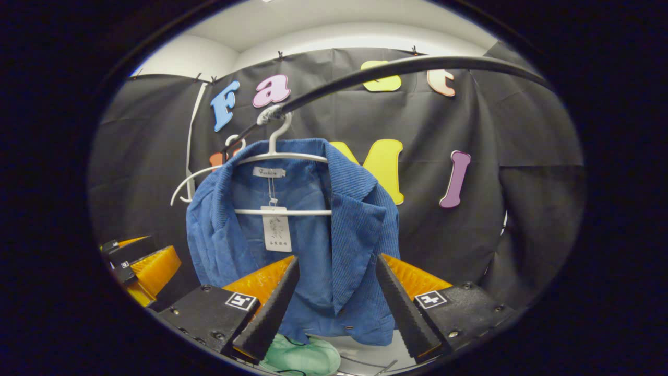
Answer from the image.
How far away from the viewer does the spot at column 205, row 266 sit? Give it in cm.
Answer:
About 20.8 centimeters
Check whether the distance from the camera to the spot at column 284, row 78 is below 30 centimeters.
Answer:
No
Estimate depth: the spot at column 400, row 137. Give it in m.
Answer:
About 0.623 meters
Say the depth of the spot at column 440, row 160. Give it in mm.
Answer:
About 609 millimeters
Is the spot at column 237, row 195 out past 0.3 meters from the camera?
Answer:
No
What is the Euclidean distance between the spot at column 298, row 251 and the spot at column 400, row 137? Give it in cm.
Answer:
About 61.5 centimeters
